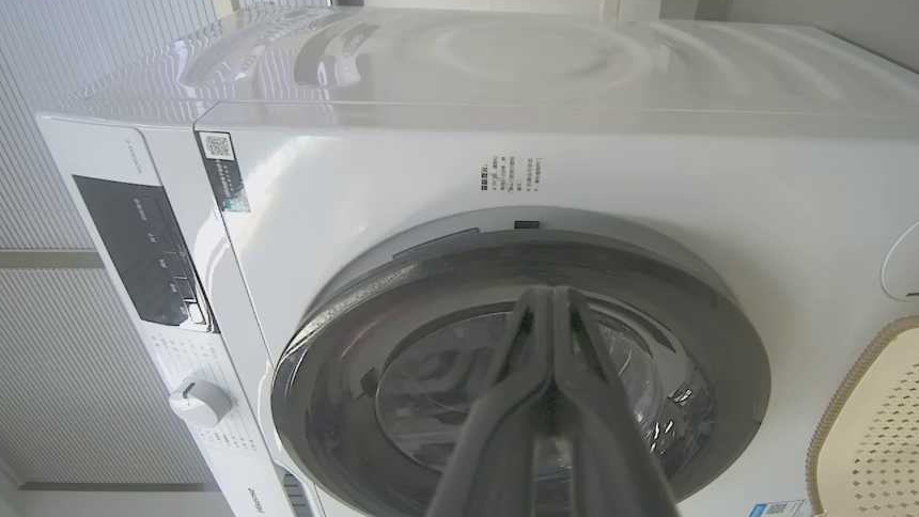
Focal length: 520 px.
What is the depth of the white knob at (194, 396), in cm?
52.0
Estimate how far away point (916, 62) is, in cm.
60.4
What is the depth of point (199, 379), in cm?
52.2
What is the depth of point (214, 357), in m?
0.50
